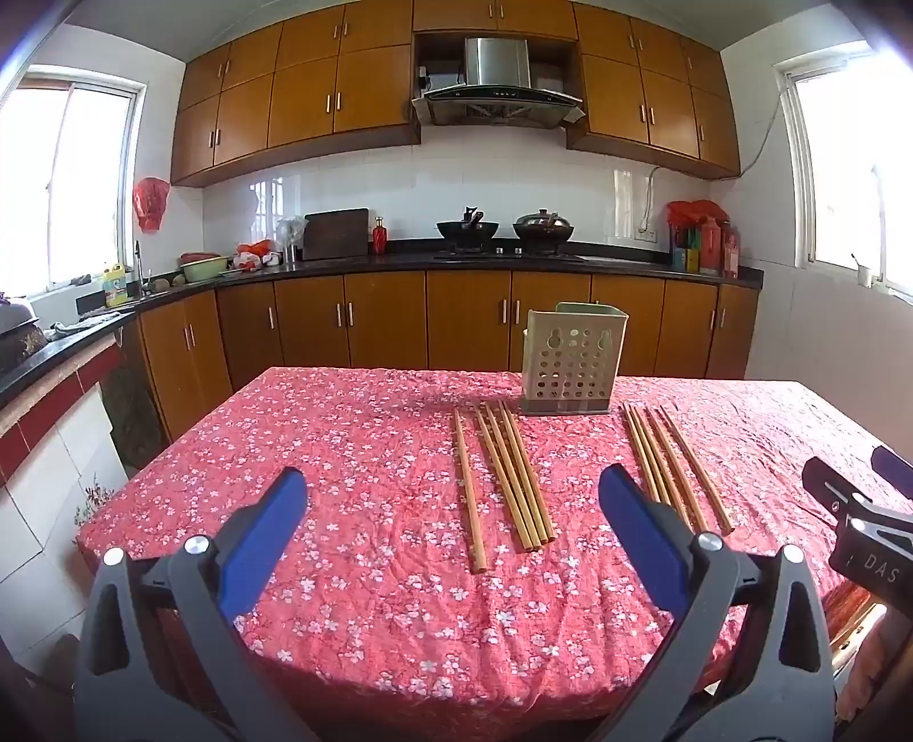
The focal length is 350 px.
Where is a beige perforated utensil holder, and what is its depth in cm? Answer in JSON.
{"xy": [571, 360], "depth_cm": 43.8}
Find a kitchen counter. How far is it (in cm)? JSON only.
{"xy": [400, 264], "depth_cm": 149.9}
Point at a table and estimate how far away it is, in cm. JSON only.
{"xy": [354, 628], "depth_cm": 18.1}
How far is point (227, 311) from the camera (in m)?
1.574
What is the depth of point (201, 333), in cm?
144.0
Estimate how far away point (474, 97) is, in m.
1.305
